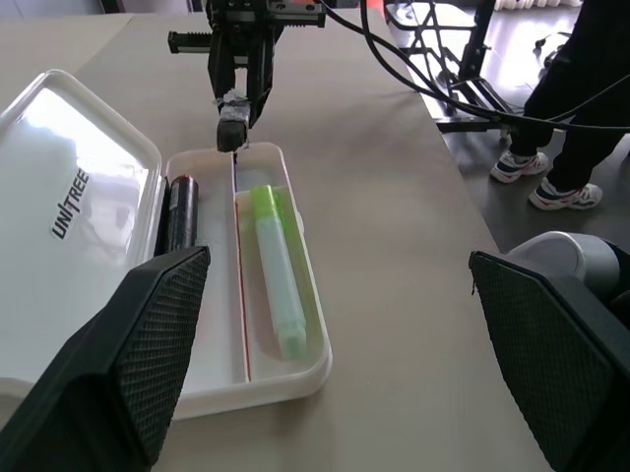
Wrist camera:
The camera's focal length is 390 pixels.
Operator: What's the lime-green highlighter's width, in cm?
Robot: 1.7 centimetres
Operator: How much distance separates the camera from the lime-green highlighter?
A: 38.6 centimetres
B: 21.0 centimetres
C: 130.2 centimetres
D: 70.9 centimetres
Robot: B: 21.0 centimetres
